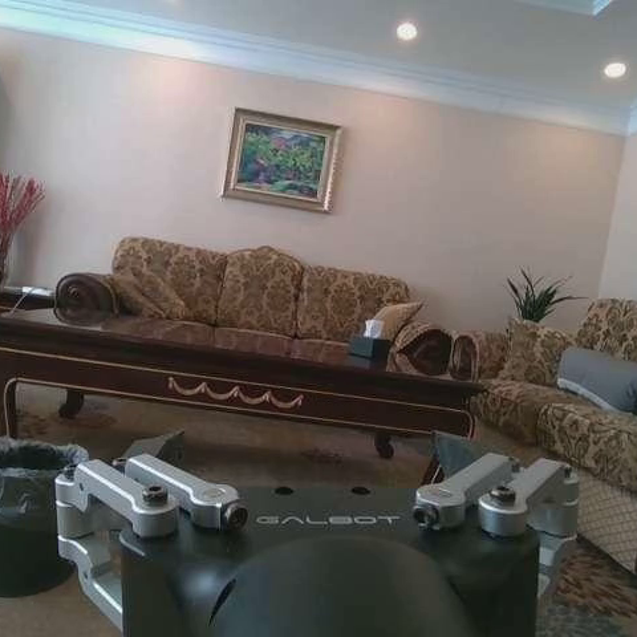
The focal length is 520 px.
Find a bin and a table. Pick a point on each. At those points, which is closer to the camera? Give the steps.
Bin: pixel (16, 510), depth ≈ 106.8 cm
Table: pixel (226, 365), depth ≈ 173.2 cm
Depths: 106.8 < 173.2
Closer to the camera: bin
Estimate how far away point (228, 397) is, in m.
1.745
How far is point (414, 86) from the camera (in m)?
3.838
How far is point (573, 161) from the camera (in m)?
3.946
